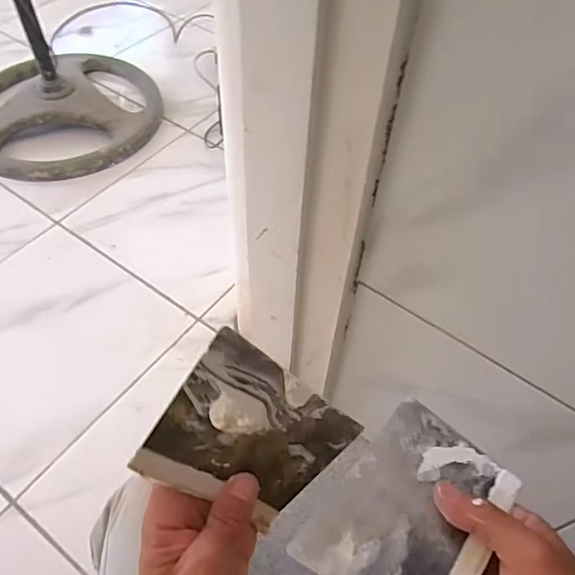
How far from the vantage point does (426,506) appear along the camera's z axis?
322mm

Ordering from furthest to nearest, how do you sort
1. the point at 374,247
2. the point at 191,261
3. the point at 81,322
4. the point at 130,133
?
the point at 130,133 > the point at 191,261 > the point at 81,322 > the point at 374,247

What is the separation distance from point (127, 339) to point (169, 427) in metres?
0.662

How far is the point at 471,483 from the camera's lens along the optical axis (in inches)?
13.24

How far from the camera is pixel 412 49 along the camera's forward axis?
1.223 feet

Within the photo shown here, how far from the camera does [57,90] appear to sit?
122.3 cm

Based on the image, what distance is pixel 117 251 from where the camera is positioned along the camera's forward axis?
3.458 ft

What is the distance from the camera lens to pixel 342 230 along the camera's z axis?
51.1cm

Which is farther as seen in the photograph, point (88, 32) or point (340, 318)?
point (88, 32)

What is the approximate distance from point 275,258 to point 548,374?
314 mm

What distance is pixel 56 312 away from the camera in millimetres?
960

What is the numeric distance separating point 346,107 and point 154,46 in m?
1.390

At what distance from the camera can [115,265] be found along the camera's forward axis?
3.375ft

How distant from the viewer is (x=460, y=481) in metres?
0.336

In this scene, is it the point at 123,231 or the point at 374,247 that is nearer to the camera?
the point at 374,247

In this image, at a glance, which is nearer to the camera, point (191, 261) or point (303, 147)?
point (303, 147)

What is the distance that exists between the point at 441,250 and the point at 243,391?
290mm

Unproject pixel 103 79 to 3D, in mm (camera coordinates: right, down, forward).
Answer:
(-500, -565, 1403)

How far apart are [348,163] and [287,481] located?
264mm

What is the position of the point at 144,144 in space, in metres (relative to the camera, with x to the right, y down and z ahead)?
(-0.344, -0.344, 1.246)

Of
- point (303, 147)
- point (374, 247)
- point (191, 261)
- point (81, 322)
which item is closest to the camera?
point (303, 147)

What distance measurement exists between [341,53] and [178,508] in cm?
33.2

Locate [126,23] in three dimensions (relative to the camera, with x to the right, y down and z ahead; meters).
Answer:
(-0.492, -0.808, 1.579)
